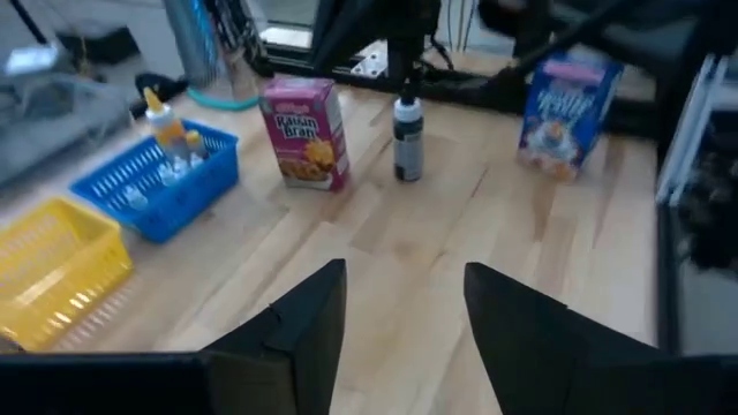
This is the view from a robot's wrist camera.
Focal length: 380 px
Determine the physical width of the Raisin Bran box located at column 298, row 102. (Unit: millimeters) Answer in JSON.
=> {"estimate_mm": 80}
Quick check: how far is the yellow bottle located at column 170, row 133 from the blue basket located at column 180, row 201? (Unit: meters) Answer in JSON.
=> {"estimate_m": 0.08}
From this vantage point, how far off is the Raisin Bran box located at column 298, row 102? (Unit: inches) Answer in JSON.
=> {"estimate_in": 15}
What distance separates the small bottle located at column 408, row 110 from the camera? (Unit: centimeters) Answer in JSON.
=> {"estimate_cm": 39}
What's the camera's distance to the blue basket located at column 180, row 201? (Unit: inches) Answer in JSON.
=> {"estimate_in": 16}
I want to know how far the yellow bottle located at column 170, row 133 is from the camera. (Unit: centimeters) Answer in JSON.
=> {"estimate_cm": 42}
